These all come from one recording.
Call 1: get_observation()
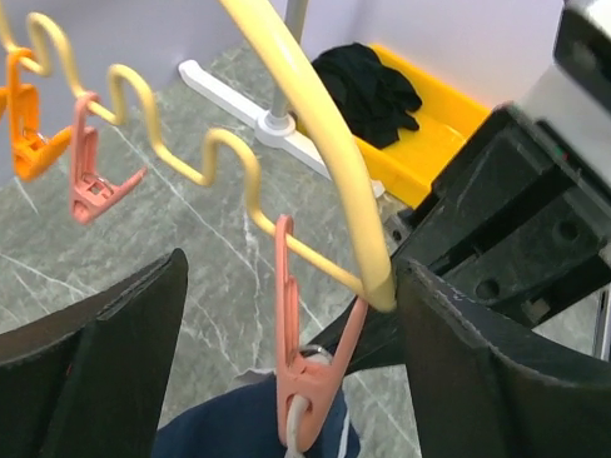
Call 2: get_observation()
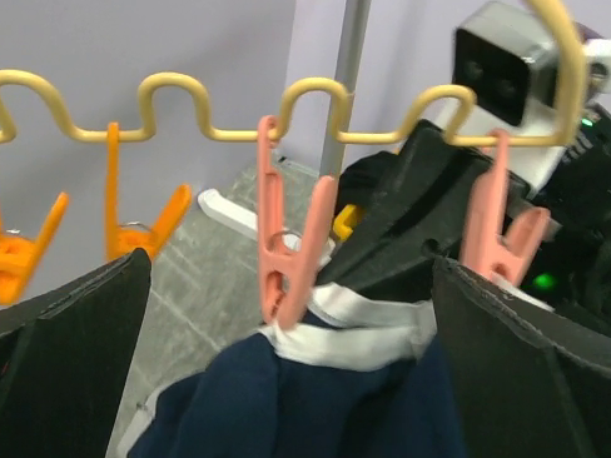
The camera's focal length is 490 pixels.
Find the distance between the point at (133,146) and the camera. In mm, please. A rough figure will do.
534 mm
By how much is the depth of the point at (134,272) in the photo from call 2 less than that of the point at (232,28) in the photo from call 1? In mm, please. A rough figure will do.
697 mm
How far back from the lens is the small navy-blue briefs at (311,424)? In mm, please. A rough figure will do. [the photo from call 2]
187 mm
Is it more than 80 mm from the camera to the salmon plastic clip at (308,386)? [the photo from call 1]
Yes
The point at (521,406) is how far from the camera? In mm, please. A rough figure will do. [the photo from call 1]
64 mm
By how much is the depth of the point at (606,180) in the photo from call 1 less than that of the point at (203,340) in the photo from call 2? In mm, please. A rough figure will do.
373 mm
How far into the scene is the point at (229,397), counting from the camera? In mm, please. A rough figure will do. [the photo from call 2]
174 mm
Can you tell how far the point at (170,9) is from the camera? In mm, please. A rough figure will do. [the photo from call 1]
671 mm
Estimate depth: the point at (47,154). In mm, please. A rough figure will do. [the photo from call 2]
431 mm
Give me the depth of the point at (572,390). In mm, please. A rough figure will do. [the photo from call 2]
72 mm
